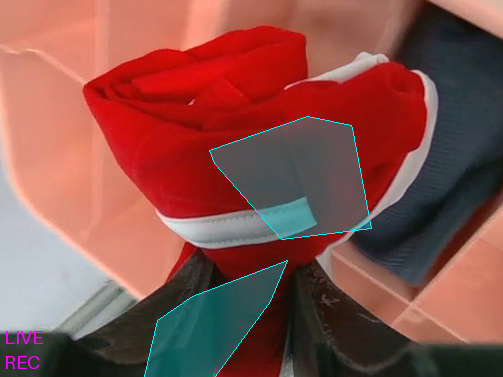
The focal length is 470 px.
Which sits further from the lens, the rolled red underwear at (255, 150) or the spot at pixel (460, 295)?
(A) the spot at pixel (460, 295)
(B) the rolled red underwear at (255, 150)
A
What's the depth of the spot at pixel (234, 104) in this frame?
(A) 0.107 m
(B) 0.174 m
A
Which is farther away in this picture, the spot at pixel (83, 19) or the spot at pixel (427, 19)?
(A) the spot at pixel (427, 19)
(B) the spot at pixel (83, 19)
B
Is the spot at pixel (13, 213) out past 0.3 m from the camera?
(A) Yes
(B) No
A
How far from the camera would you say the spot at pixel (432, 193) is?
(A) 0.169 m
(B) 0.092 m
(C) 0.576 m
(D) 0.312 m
A
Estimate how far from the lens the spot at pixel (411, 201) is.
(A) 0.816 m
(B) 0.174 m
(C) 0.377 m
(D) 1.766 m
B
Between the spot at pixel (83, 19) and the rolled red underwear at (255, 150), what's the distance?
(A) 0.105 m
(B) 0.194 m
B
